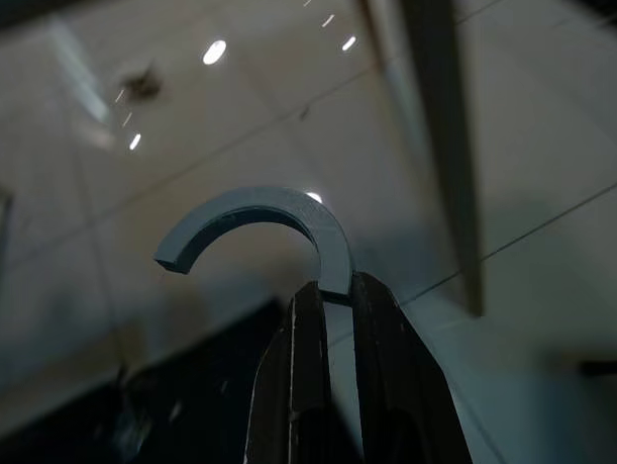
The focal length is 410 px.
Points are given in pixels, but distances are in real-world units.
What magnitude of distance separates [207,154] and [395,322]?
97.5 centimetres

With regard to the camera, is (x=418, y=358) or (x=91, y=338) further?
(x=91, y=338)

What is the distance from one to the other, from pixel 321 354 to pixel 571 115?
3.330ft

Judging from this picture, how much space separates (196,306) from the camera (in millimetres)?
844

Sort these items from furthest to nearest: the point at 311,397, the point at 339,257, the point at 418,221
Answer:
1. the point at 418,221
2. the point at 339,257
3. the point at 311,397

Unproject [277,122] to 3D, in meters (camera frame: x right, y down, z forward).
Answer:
(-0.076, -0.265, 0.993)

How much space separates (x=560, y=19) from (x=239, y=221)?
1.125 m

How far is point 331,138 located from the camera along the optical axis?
3.080 ft

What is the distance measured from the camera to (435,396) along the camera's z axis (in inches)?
2.79

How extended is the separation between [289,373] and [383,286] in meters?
0.033

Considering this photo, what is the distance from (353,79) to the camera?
3.234 feet

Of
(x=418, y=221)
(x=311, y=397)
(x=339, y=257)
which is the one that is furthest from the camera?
(x=418, y=221)

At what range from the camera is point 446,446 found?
64mm

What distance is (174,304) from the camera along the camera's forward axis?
2.806 feet

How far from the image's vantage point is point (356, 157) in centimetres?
90.9

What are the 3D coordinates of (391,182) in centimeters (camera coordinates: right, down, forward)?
(17.5, -10.5, 86.8)

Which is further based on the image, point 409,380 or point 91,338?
point 91,338

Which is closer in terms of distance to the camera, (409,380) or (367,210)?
(409,380)

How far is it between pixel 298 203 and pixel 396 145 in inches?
32.63

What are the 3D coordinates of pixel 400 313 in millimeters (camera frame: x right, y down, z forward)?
(20, 18, 89)

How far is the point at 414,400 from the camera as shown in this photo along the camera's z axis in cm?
6.8

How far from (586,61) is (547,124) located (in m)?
0.173

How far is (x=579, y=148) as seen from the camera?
0.864 meters
